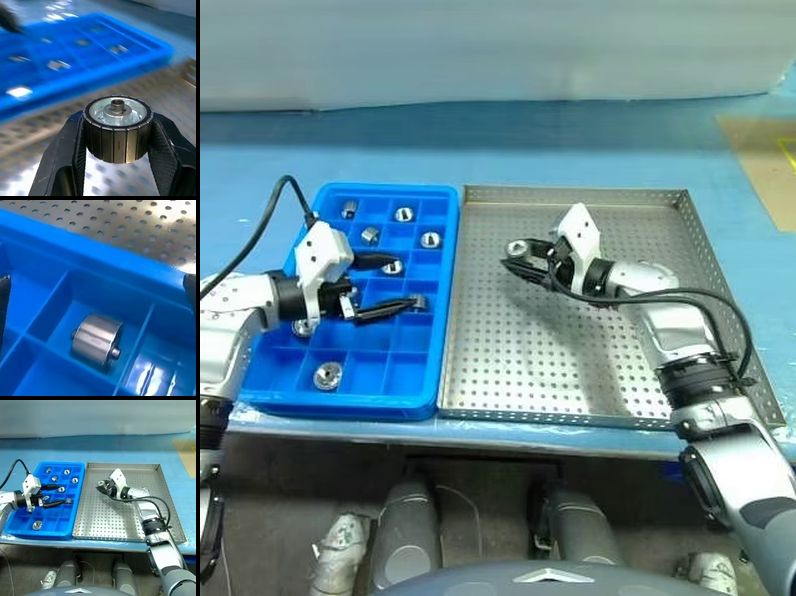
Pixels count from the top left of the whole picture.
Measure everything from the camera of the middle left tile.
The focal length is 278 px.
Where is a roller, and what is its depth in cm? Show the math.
Pixel: (95, 339)
Edge pixels: (77, 328), (121, 352)
Apparent size = sqrt((121 - 77)**2 + (352 - 328)**2) = 50 px
Physical size ~ 2.7 cm
Distance from the camera = focal length * physical size / apparent size = 278 * 2.7 / 50 = 15.0 cm
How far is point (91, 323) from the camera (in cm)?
15.4
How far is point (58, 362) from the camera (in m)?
0.15
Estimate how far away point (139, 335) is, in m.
0.14
